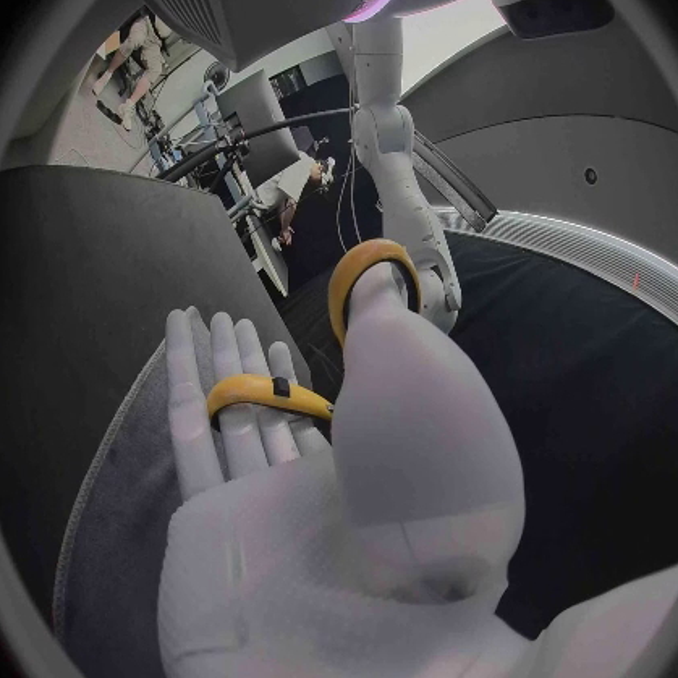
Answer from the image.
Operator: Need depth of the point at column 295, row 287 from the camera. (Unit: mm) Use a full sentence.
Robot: In camera coordinates, the point at column 295, row 287 has a depth of 2586 mm.
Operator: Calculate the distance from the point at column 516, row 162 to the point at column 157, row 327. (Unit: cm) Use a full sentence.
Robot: From the point at column 516, row 162 to the point at column 157, row 327 it is 168.0 cm.
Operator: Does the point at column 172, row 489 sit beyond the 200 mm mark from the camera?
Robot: No
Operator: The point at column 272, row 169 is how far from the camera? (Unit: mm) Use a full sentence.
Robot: Along the camera's viewing axis, the point at column 272, row 169 is 1129 mm out.
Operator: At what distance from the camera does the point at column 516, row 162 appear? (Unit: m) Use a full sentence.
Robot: The depth of the point at column 516, row 162 is 0.889 m.
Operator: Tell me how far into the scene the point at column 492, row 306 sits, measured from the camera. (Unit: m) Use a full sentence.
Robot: Seen from the camera, the point at column 492, row 306 lies at a depth of 1.064 m.
